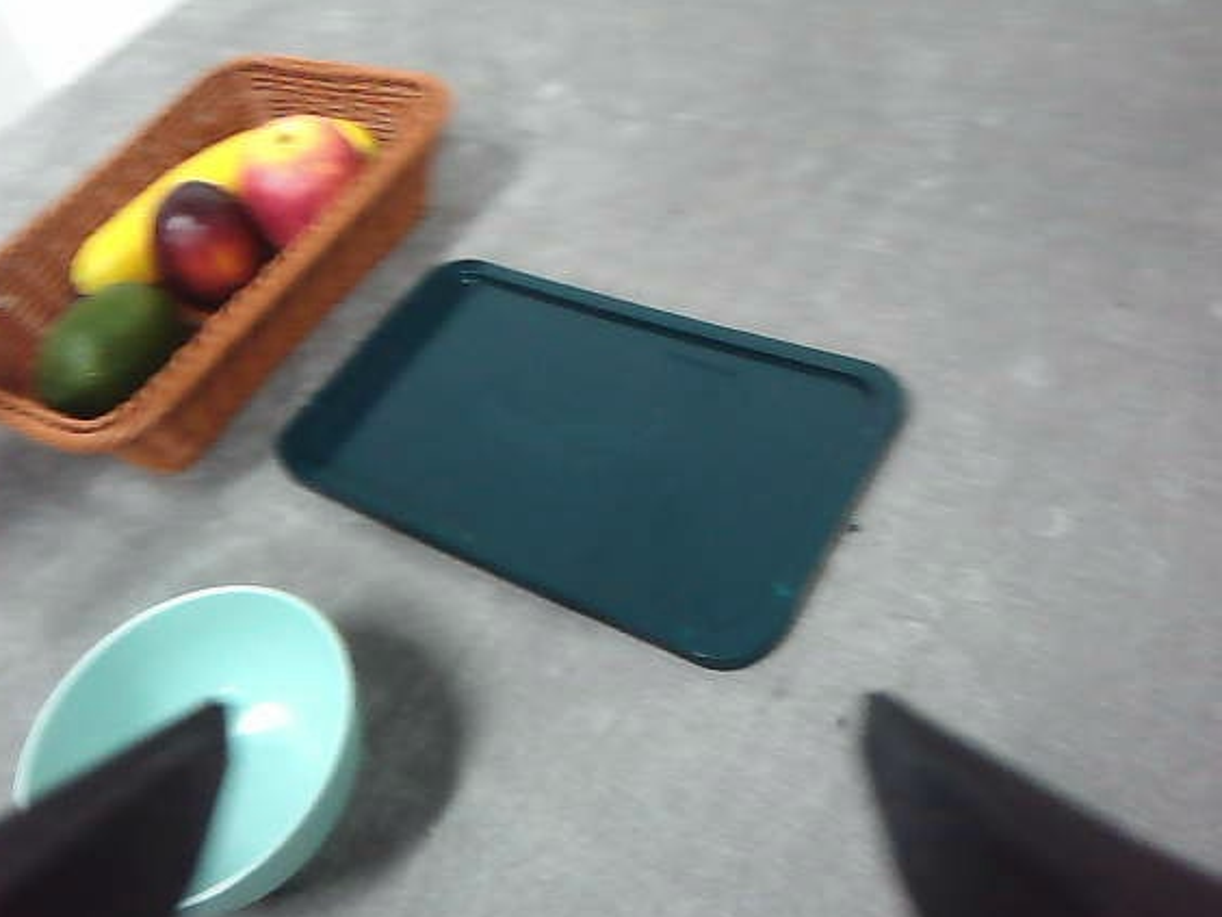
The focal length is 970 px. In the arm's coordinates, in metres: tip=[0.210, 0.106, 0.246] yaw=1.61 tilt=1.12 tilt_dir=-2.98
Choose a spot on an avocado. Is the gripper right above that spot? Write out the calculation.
Avocado: at (102, 345)
Going straight down, the gripper lands: below the picture
Error right in the picture ≈ -0.262 m
Error up in the picture ≈ 0.315 m
Picture right, in the arm's axes = (cos(yaw), sin(yaw)) = (cos(1.61), sin(1.61)) = (-0.039, 0.999)
Picture up, in the arm's axes = (-sin(yaw), cos(yaw)) = (-0.999, -0.039)
Move = error right * picture right + error up * picture up = -0.262 * (-0.039, 0.999) + 0.315 * (-0.999, -0.039) = (-0.304, -0.274) m
Goal = tip + move = (0.210, 0.106) + (-0.304, -0.274) = (-0.094, -0.168) m
Distance to move = sqrt((-0.304)^2 + (-0.274)^2) = 0.409 m
Lined up (within 0.02 m)? 0.409 >= 0.02, so no
